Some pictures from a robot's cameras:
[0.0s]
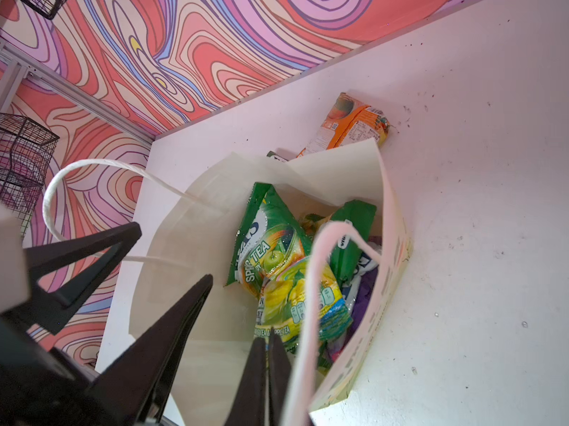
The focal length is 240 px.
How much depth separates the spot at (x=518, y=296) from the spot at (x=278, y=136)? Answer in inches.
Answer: 9.9 inches
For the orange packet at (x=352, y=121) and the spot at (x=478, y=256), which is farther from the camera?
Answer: The orange packet at (x=352, y=121)
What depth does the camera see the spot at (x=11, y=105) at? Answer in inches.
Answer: 22.3 inches
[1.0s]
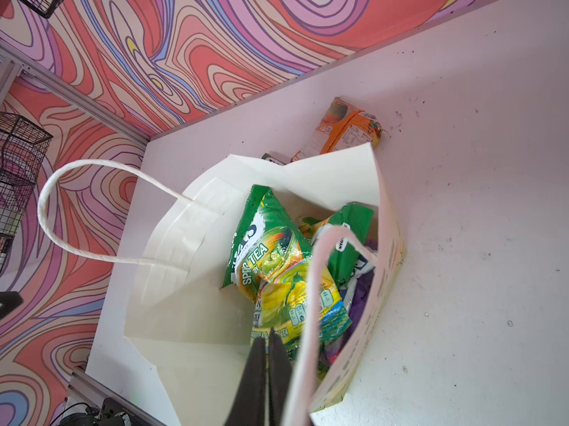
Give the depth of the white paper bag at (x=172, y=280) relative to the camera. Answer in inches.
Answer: 9.5 inches
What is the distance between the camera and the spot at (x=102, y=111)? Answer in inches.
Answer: 29.5 inches
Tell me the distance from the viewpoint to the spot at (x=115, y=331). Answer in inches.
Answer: 24.3 inches
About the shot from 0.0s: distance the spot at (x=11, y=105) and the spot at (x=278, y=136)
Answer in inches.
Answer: 28.1 inches
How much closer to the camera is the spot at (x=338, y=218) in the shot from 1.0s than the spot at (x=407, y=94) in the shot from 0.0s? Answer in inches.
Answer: 8.1 inches
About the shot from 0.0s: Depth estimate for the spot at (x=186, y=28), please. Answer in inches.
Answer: 20.2 inches
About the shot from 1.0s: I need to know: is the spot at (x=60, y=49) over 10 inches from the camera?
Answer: Yes
